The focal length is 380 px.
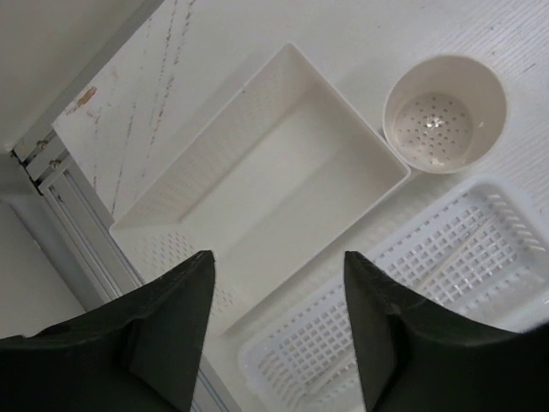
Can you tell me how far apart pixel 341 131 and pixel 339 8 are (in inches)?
4.25

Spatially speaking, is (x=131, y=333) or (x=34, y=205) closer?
(x=131, y=333)

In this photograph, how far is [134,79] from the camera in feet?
1.321

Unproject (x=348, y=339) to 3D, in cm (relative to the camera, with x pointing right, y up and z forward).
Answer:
(6.8, -12.3, 34.2)

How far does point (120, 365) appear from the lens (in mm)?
71

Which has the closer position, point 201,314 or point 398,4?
point 201,314

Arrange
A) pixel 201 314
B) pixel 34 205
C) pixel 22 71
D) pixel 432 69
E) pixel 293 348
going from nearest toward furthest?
pixel 201 314 < pixel 432 69 < pixel 293 348 < pixel 22 71 < pixel 34 205

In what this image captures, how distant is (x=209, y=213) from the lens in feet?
1.244

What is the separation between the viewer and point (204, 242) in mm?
382

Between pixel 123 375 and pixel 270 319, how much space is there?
30.6cm

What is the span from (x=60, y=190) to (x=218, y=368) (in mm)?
280

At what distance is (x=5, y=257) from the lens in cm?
46.7

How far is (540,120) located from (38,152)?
52.6 centimetres

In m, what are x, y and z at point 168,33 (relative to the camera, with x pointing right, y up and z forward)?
(-0.106, 0.173, 0.388)

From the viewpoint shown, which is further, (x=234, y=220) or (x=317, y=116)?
(x=234, y=220)

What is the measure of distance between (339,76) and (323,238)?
0.480 ft

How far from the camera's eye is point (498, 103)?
0.239 meters

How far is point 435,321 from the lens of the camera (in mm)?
75

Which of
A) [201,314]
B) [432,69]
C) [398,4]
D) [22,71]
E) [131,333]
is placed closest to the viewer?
[131,333]

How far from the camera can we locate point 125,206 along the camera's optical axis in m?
0.417

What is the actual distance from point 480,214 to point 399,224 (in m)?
0.066

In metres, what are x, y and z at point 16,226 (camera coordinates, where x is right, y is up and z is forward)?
(-0.342, -0.027, 0.514)

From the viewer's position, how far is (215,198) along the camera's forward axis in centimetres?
37.6
